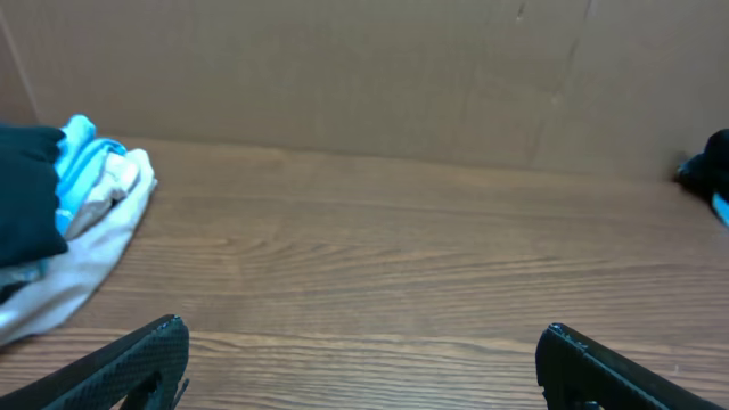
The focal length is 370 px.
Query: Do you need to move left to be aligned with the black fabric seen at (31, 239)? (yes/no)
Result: Yes
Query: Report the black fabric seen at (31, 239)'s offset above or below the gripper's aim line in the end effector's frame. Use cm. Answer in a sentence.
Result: Move the gripper 4.6 cm down.
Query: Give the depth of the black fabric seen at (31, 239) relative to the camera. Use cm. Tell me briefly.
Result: Around 22.6 cm.
